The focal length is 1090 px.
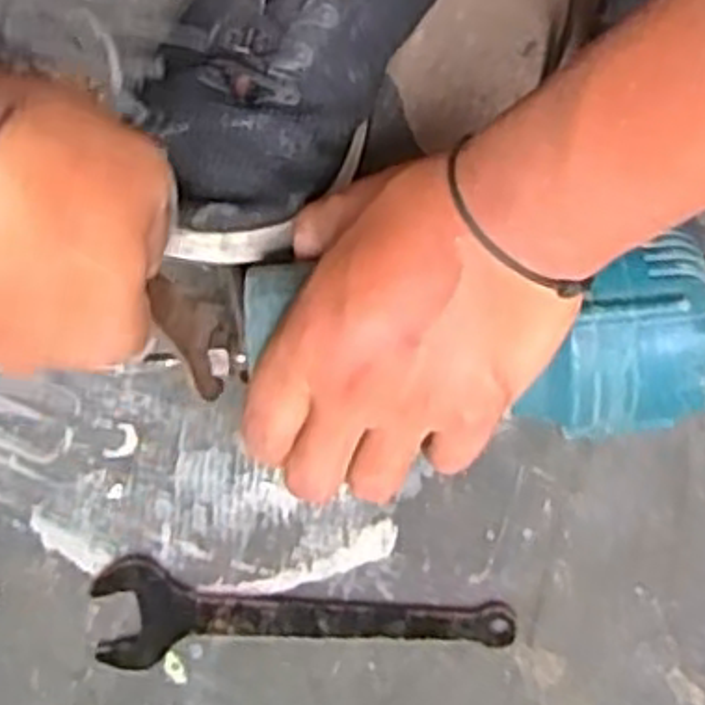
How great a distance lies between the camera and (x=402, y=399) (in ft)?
1.184

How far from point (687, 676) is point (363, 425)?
0.488 feet

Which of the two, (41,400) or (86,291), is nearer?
(86,291)

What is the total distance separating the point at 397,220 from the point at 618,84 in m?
0.093

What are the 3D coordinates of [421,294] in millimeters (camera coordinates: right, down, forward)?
(22, -18, 346)

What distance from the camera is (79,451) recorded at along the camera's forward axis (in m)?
0.432

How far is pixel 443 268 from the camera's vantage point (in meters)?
0.343

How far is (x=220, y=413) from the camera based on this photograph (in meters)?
0.437

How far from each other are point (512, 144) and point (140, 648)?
8.71 inches

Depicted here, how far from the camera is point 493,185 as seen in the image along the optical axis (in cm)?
32.7

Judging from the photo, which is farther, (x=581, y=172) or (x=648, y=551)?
(x=648, y=551)

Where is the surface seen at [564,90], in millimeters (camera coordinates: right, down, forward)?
(59, -73, 298)

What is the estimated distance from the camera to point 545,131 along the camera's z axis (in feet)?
0.998

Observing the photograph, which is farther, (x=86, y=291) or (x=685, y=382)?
(x=685, y=382)

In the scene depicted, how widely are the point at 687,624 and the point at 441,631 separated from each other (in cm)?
8.9

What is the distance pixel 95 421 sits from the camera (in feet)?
1.436

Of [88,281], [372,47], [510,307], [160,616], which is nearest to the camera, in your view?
[88,281]

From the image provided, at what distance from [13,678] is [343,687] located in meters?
0.116

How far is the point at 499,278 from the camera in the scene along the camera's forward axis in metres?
0.344

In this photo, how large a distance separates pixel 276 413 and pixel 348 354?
34 mm

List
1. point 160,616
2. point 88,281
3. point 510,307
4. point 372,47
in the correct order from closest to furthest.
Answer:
point 88,281
point 510,307
point 160,616
point 372,47

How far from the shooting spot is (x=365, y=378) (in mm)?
358

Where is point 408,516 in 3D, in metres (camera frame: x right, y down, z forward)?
(0.021, 0.062, 0.421)
